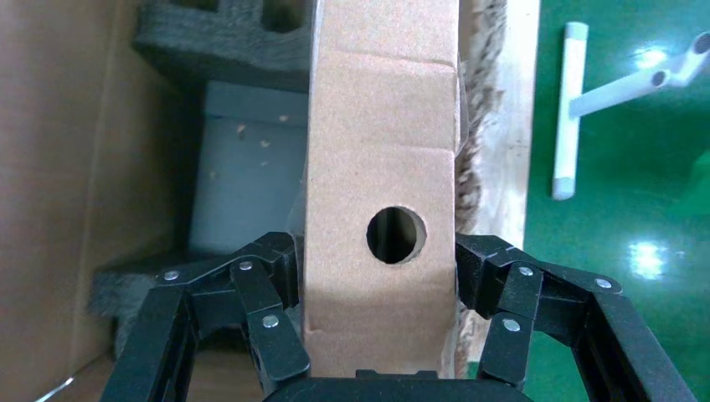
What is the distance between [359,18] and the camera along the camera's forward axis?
12.4 centimetres

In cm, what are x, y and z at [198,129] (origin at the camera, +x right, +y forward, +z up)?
(-19.2, 44.1, 9.2)

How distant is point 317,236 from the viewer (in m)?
0.117

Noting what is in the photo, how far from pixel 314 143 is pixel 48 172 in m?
0.276

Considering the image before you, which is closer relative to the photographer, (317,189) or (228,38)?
(317,189)

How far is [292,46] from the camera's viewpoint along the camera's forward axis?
358 mm

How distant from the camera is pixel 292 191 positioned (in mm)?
460

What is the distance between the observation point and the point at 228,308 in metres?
0.106

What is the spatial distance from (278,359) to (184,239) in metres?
0.424

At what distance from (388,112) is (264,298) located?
71mm

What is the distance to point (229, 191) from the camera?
0.452 meters

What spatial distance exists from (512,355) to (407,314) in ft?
0.151

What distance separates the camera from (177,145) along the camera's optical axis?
0.429 m

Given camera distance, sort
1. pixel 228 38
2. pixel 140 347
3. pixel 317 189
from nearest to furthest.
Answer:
pixel 140 347
pixel 317 189
pixel 228 38

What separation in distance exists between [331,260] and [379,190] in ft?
0.091

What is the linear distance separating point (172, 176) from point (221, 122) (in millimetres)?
86

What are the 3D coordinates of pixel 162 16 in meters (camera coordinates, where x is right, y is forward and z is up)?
(-0.184, 0.341, 0.178)

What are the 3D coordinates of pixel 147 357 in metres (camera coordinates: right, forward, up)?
(-0.044, 0.077, -0.032)

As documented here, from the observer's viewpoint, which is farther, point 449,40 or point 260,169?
point 260,169

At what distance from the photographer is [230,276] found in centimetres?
10.8

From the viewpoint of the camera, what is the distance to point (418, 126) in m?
0.125

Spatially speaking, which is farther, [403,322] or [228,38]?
[228,38]

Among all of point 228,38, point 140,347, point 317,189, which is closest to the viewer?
point 140,347
